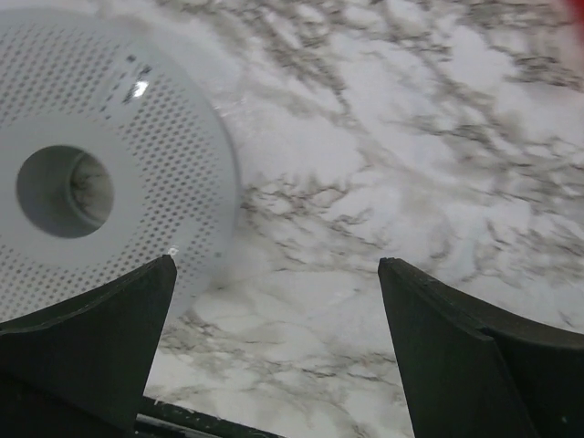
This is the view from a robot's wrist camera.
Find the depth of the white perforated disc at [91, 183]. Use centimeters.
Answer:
27.1 centimeters
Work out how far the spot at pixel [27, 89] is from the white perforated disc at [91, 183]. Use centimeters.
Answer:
8.6 centimeters
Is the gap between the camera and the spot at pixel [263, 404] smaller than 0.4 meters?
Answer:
yes
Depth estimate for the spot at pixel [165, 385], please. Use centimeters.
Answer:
30.2 centimeters
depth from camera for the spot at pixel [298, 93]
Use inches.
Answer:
10.9 inches
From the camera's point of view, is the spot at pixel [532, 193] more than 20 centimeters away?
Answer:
yes
